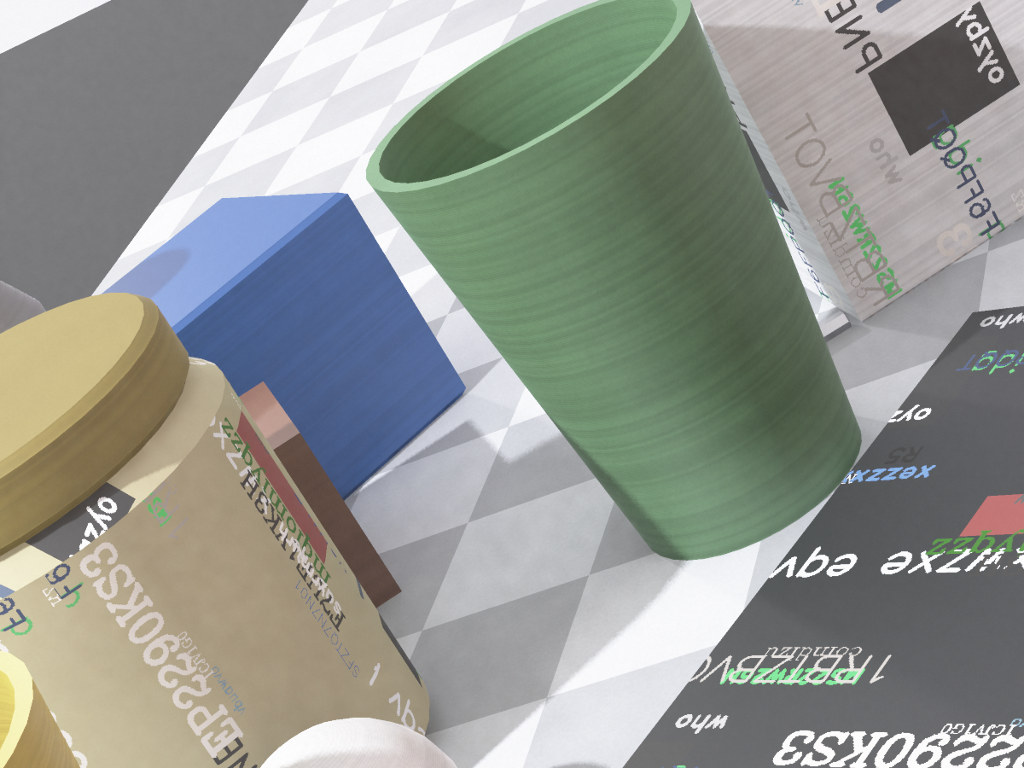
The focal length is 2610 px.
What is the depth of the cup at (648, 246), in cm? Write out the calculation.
Physical size: about 11.4 cm
Endpoints: (496, 49), (835, 488)
Apparent size = sqrt((835 - 496)^2 + (488 - 49)^2) = 555 px
Depth = focal length * physical size / apparent size = 2610 * 11.4 / 555 = 53.6 cm
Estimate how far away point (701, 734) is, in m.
0.453
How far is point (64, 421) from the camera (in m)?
0.459
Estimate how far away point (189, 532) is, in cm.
46.9
